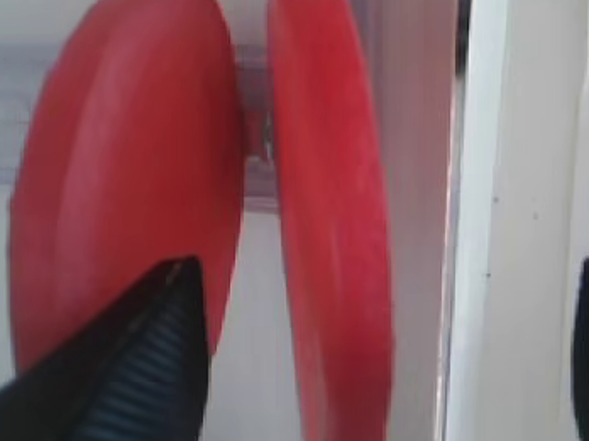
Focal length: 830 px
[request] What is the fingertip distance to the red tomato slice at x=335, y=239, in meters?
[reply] 0.025
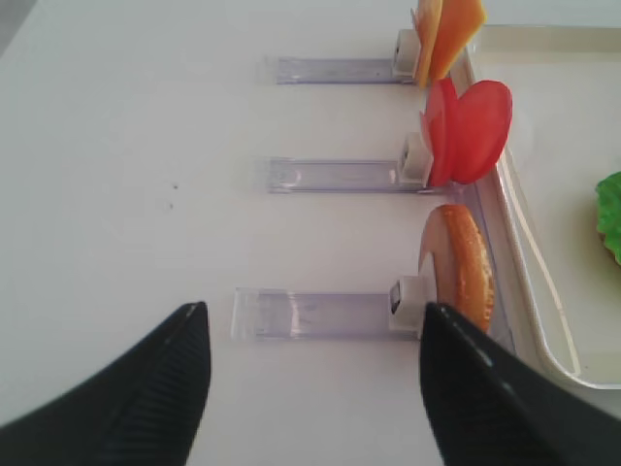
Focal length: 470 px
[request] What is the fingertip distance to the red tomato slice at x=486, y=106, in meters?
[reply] 0.279
